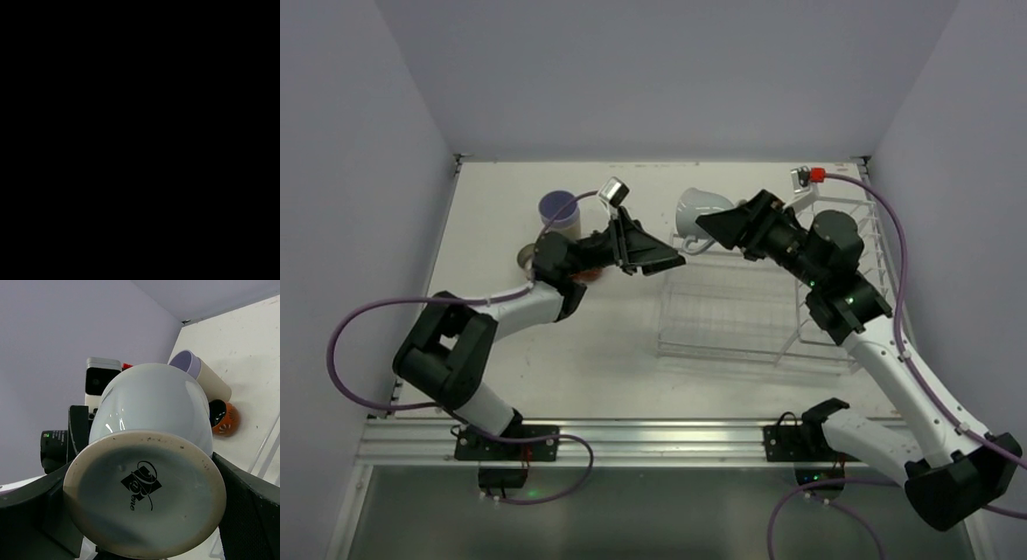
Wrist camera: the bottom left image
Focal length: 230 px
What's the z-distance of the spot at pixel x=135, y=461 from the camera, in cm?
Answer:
8.8 cm
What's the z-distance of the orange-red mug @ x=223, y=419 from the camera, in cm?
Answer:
47.3 cm
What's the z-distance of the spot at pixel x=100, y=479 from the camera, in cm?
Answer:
9.1 cm
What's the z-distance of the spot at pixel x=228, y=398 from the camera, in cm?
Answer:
55.4 cm
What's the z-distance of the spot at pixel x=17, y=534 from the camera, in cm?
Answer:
6.4 cm
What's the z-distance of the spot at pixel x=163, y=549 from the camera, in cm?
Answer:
9.5 cm
